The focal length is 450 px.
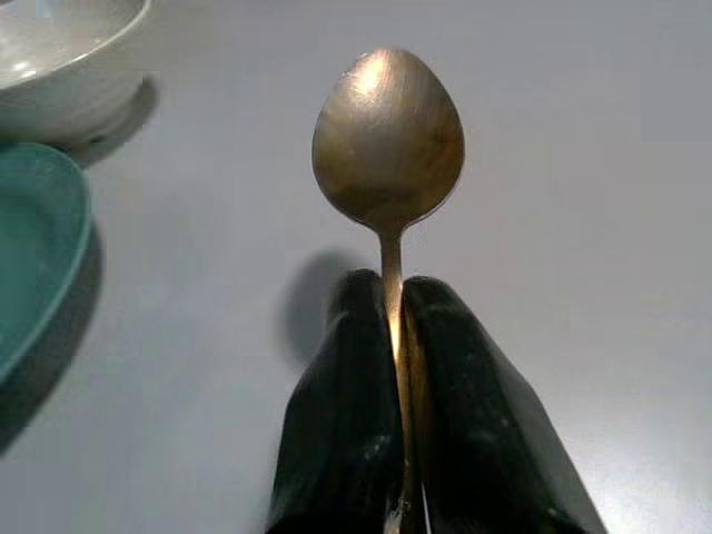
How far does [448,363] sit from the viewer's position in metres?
0.067

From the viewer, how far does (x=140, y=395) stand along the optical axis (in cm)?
16.4

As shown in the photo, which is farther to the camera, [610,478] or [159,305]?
[159,305]

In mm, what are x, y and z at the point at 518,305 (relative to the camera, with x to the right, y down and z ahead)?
(60, 16, 165)

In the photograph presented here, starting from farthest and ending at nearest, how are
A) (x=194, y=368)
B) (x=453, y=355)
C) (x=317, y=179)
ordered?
1. (x=194, y=368)
2. (x=317, y=179)
3. (x=453, y=355)

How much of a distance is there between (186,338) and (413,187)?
0.112 metres

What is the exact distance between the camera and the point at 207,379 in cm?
16.4

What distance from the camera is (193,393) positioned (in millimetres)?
161

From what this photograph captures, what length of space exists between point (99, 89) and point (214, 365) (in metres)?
0.171

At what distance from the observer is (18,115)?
0.695ft

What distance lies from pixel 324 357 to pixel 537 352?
108mm

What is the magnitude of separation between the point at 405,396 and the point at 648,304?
124 mm

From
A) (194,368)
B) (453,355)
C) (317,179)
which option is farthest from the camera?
(194,368)

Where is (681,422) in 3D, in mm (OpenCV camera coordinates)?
(98, 48, 135)

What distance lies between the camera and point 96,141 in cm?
26.9

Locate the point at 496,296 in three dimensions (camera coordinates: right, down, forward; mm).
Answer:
(52, 13, 168)

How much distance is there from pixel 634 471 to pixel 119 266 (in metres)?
0.208

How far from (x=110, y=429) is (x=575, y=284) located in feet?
0.575

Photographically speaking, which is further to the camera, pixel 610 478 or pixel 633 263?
pixel 633 263

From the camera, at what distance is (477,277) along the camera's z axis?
17.4 cm

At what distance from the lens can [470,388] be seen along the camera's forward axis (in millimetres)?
63

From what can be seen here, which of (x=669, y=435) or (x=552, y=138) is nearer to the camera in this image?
(x=669, y=435)

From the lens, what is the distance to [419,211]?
0.384ft
